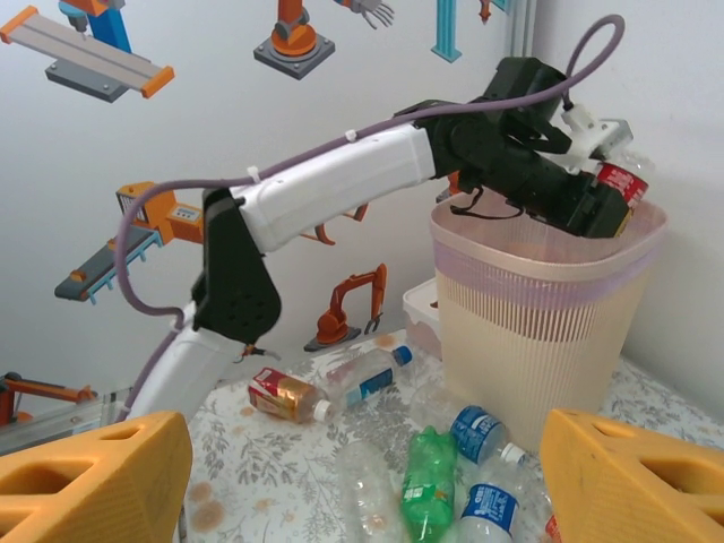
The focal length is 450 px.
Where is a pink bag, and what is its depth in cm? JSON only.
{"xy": [543, 277], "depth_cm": 45.1}
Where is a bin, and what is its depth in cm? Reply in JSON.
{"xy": [532, 328], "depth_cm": 49.0}
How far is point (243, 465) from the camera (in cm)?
61.8
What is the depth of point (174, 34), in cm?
59.5
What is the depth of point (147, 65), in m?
0.597
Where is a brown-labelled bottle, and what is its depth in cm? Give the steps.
Pixel: (283, 394)
Edge pixels: (251, 383), (313, 409)
Size in the image = sqrt((313 - 251)^2 + (409 - 383)^2) = 67 px
Physical size: about 10.5 cm
Distance = focal length * physical size / size in the image = 450 * 10.5 / 67 = 70.5 cm
